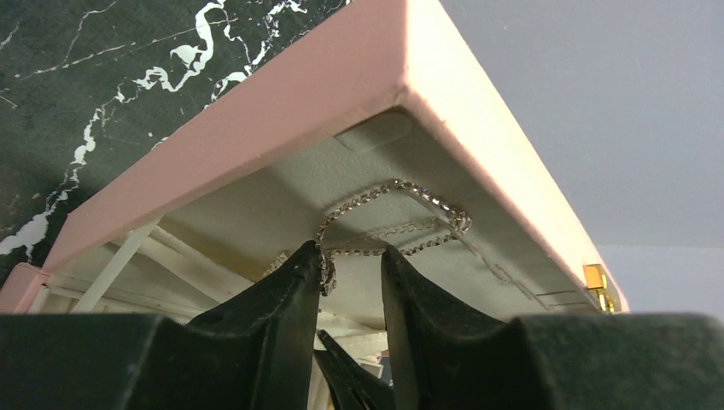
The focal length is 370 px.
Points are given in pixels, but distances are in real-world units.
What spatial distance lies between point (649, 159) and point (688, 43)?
7.63 inches

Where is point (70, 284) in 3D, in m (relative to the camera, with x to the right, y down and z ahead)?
(-0.122, 0.033, 0.156)

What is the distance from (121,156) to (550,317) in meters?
0.266

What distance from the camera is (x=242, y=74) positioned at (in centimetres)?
30.4

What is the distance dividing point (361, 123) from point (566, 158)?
1.959 feet

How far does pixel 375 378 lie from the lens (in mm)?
199

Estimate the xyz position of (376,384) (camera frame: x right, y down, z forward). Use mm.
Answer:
(11, 93, 195)

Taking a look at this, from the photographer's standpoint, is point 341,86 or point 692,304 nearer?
point 341,86

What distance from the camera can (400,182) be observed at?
0.101 metres

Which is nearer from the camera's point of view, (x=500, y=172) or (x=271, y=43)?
(x=500, y=172)

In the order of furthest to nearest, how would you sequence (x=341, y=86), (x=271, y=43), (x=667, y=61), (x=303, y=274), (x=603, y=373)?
(x=667, y=61) → (x=271, y=43) → (x=303, y=274) → (x=341, y=86) → (x=603, y=373)

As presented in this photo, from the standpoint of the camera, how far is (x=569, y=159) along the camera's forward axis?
0.567m

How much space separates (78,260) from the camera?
0.140m

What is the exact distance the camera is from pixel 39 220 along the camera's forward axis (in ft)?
0.668

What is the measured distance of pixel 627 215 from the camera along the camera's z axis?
2.099 ft

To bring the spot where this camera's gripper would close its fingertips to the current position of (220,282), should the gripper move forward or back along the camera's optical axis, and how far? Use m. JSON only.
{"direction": "forward", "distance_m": 0.020}

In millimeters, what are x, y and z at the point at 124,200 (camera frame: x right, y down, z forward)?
(-80, -3, 126)

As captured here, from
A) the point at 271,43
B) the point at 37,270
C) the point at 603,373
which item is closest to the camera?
the point at 603,373

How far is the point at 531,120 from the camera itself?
0.521m

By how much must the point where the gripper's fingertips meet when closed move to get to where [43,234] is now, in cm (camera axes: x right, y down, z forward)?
(-17.3, -0.3, 5.6)

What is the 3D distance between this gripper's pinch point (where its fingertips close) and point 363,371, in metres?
0.089

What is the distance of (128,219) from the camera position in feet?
0.382

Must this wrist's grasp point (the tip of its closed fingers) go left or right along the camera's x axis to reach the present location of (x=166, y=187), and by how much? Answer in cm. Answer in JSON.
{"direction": "left", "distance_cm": 5.3}

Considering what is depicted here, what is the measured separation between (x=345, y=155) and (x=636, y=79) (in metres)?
0.484

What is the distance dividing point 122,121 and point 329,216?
0.626 feet

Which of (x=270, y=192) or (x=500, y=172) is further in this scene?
(x=270, y=192)

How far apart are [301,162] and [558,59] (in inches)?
17.51
